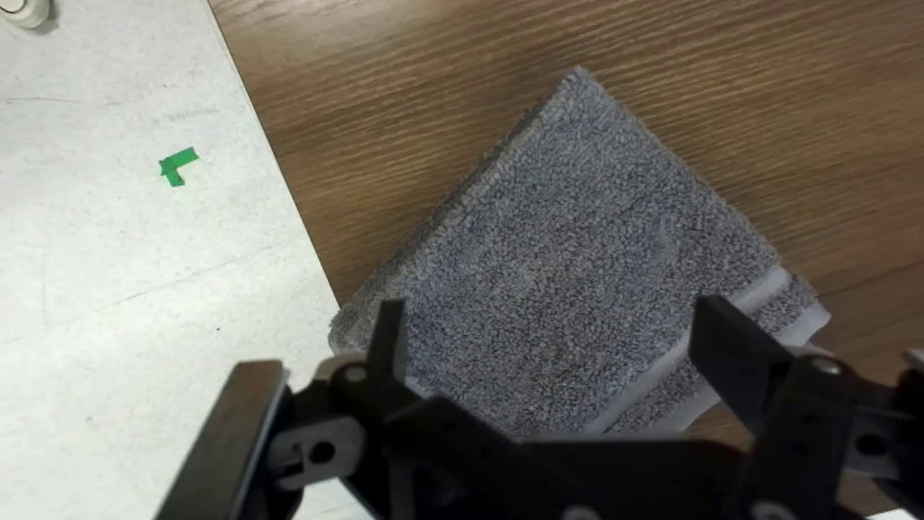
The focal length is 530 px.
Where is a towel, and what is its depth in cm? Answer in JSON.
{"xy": [556, 266], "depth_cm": 24.0}
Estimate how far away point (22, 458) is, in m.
1.095
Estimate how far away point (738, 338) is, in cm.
13.5
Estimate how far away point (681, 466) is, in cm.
8.9
